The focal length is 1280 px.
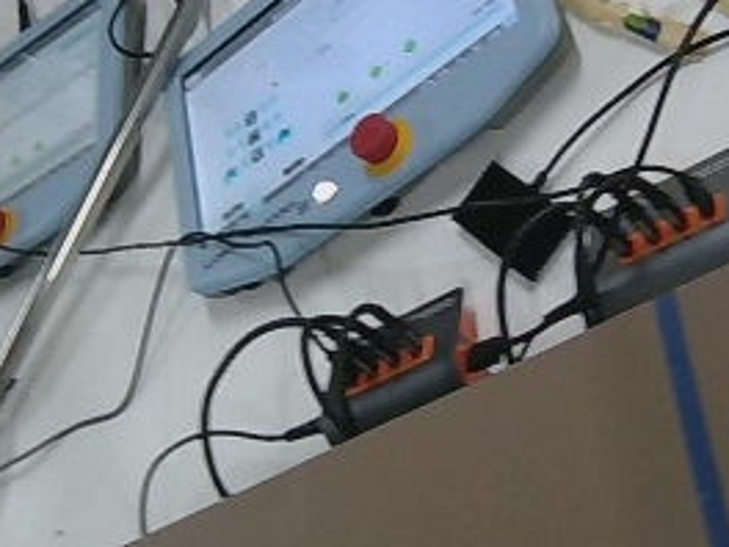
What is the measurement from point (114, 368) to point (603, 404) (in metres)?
0.415

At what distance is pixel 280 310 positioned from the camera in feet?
2.479

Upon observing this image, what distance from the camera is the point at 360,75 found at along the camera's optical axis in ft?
2.481

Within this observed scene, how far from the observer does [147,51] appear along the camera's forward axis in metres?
0.918

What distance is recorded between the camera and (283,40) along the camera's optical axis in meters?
0.810

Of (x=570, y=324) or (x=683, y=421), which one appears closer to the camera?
(x=683, y=421)

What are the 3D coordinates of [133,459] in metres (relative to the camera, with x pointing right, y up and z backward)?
(-0.137, -0.111, -0.775)

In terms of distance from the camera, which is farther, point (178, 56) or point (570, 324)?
point (178, 56)

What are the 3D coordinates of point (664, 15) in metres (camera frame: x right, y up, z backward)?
(0.161, 0.139, -0.674)

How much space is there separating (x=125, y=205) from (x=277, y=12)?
166 millimetres

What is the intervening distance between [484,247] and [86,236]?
0.299m

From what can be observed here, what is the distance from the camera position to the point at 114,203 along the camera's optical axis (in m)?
0.880

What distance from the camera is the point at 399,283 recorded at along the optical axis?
708 mm

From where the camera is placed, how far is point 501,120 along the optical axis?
716 millimetres

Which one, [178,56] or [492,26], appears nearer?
[492,26]

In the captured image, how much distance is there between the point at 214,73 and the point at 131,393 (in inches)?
8.41

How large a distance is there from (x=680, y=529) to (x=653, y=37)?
30.8 cm

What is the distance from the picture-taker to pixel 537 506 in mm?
490

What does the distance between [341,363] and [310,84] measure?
0.730 feet

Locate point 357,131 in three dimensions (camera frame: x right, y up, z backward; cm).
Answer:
(-0.4, 8.1, -72.0)

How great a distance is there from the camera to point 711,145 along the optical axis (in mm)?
624

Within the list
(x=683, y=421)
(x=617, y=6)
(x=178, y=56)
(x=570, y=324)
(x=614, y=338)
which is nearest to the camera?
(x=683, y=421)

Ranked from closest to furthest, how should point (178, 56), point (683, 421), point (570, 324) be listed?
point (683, 421) < point (570, 324) < point (178, 56)
